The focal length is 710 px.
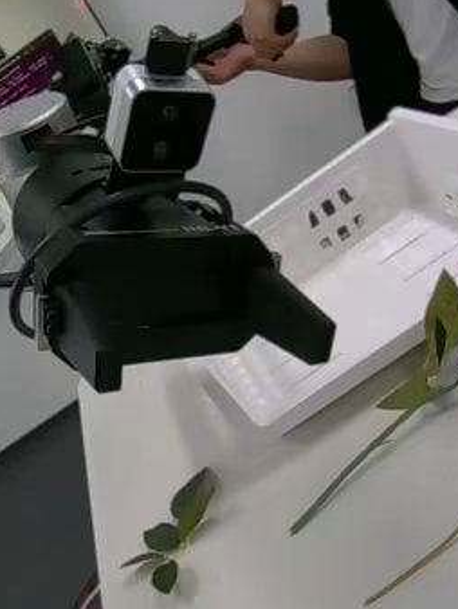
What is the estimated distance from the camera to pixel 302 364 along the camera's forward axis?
2.561 feet

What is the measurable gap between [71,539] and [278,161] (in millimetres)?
1516

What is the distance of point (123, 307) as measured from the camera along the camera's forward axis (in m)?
0.338

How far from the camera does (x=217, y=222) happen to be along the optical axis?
0.384 meters

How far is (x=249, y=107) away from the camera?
8.341 feet

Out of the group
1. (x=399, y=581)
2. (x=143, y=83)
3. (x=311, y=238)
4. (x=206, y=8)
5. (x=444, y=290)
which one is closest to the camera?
(x=143, y=83)

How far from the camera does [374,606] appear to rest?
0.511 m

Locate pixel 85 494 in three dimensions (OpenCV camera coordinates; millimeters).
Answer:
(-478, 636, 2297)

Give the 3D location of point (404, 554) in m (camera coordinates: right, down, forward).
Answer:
(0.132, 0.189, 0.535)

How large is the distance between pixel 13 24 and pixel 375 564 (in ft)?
6.422

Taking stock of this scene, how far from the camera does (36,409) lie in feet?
9.090

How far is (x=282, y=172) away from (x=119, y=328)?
2411 millimetres

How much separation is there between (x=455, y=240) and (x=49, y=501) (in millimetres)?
1938

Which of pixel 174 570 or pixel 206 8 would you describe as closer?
pixel 174 570

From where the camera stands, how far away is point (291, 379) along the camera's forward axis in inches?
30.29

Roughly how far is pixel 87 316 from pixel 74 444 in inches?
94.52

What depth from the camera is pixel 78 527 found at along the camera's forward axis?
217.8 cm

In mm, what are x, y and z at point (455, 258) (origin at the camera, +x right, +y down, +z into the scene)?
(239, -47, 790)

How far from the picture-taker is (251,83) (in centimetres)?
251.1

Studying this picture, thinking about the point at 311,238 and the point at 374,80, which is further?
the point at 374,80

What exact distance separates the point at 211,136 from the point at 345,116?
0.496 metres

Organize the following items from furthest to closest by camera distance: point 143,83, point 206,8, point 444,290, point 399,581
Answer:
point 206,8
point 444,290
point 399,581
point 143,83

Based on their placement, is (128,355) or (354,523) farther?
(354,523)
